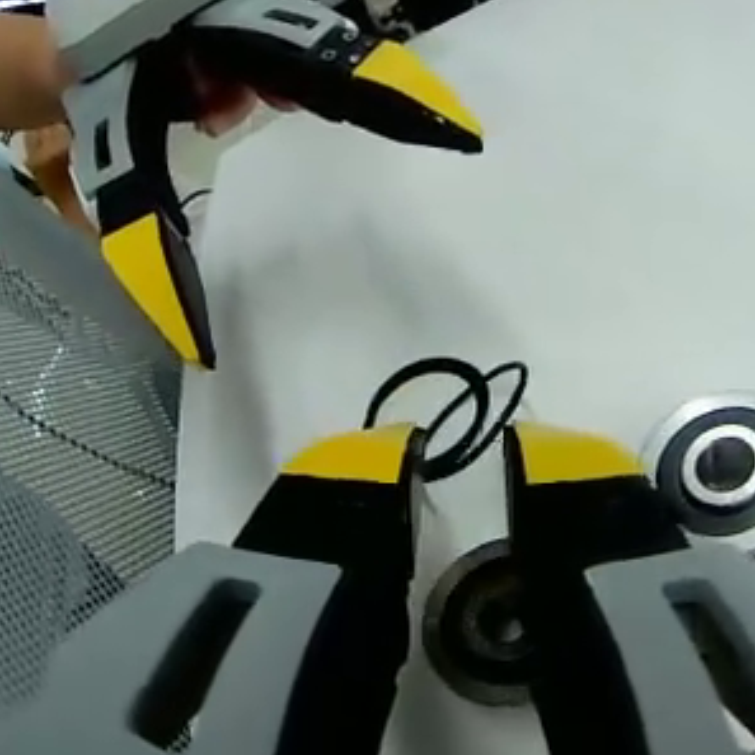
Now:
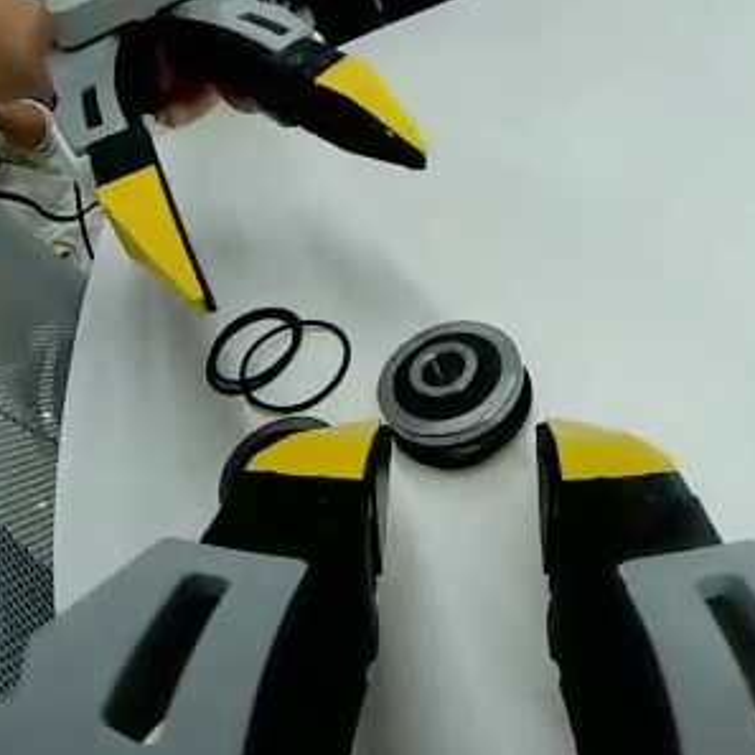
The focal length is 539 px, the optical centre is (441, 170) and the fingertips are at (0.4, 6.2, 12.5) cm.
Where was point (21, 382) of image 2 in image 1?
[117, 423]
